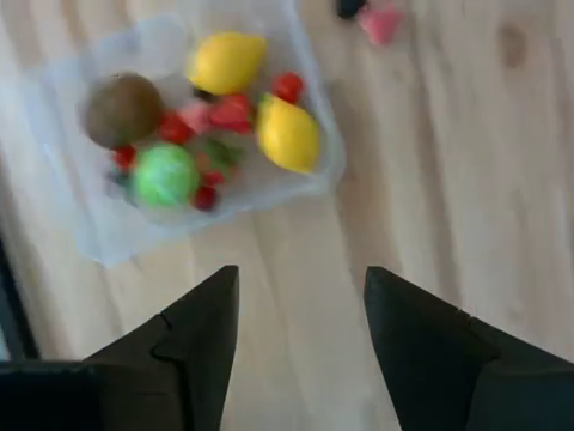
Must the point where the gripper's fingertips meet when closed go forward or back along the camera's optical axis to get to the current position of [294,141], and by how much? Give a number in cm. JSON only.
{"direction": "forward", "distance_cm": 17.8}

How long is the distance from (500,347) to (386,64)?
27.2 centimetres

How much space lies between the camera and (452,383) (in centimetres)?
6.6

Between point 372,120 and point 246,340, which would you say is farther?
point 246,340

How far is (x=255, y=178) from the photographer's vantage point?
32.0 centimetres

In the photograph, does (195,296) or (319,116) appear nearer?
(195,296)

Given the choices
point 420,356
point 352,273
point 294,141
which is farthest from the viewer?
point 352,273

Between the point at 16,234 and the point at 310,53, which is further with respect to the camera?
the point at 16,234

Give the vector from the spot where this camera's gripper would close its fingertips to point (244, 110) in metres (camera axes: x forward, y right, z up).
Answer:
(0.187, -0.039, 0.100)

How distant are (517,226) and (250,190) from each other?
0.697 feet

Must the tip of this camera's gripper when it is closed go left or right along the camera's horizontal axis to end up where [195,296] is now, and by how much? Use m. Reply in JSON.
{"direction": "left", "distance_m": 0.026}

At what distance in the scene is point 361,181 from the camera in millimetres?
312

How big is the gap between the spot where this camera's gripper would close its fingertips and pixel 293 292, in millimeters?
229

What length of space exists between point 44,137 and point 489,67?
368 mm

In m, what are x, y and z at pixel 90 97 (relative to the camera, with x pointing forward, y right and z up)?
(0.314, -0.163, 0.097)

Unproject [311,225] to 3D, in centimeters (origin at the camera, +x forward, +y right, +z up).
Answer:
(32.3, 2.0, -0.8)

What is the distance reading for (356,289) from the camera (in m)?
0.328

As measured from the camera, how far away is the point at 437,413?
70mm

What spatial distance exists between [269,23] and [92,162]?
0.189 meters

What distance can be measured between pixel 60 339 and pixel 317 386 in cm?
25.0

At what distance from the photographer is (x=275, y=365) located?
1.140 feet

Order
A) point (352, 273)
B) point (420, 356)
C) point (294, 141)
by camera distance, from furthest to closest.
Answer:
point (352, 273), point (294, 141), point (420, 356)

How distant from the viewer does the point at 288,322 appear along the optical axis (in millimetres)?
339

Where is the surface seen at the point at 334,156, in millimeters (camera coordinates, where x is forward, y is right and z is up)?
(311, 37, 47)

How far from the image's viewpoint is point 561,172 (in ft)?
0.971

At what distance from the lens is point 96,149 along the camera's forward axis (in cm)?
33.0

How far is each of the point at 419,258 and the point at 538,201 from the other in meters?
0.098
